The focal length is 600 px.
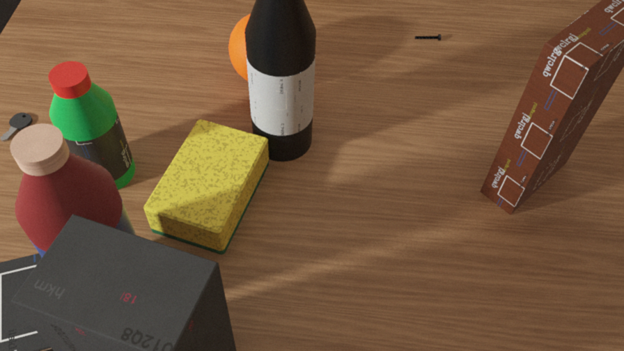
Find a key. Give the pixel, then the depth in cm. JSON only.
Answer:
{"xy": [17, 125], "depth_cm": 60.6}

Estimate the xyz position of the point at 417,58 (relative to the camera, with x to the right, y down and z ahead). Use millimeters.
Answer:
(122, -135, 687)

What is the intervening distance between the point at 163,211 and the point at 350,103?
242 mm

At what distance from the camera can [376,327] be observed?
49.0 cm

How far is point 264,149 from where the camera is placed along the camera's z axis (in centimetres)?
55.4

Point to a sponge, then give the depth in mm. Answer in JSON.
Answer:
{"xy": [208, 186], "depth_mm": 522}

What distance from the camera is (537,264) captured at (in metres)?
0.529

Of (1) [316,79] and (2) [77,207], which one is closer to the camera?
(2) [77,207]

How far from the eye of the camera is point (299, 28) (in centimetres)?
47.4

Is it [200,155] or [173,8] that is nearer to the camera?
[200,155]

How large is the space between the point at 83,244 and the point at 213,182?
195mm

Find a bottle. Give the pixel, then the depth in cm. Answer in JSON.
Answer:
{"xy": [90, 121], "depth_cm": 49.1}

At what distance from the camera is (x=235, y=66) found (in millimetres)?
622

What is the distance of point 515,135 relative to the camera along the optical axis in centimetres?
49.9

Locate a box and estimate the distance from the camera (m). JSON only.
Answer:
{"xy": [558, 104], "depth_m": 0.447}

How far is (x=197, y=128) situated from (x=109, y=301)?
0.881 ft

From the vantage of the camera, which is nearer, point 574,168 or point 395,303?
point 395,303

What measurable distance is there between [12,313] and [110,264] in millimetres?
182

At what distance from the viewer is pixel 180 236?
524mm

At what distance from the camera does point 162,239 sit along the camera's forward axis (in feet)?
1.752

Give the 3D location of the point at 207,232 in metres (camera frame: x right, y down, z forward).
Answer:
(-0.088, 0.048, 0.501)
